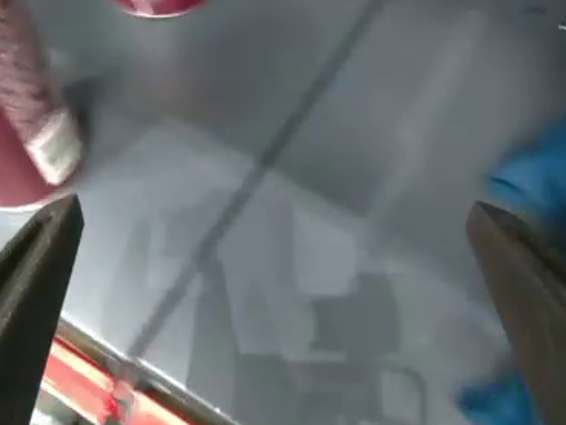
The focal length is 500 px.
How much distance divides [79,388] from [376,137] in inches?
8.15

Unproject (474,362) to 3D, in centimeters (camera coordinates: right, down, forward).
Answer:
(9.0, 7.1, 24.2)

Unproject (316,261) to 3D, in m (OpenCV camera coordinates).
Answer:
(0.016, 0.025, 0.257)

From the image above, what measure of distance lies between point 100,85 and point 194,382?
179 millimetres

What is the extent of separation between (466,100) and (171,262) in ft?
0.66

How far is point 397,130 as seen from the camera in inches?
11.83

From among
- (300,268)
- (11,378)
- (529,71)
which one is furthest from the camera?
(529,71)

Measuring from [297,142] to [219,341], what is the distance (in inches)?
4.76

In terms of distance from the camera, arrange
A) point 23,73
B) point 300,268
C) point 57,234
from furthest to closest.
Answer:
1. point 300,268
2. point 23,73
3. point 57,234

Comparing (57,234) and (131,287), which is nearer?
(57,234)

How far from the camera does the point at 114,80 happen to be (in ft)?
0.96

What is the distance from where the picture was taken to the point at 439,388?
23.4cm

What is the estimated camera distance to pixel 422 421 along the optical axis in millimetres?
226

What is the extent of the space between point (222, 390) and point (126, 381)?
44mm

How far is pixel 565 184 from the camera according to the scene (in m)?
0.26

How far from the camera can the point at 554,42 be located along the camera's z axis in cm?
33.4

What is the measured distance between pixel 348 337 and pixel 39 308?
0.17 m

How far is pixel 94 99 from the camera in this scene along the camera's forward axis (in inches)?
11.21

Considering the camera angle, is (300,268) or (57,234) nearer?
(57,234)

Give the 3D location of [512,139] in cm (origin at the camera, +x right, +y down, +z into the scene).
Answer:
(13.3, -4.2, 30.5)

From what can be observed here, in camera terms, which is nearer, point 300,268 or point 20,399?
point 20,399

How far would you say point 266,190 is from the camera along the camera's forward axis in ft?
0.90

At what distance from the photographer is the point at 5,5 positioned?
173mm
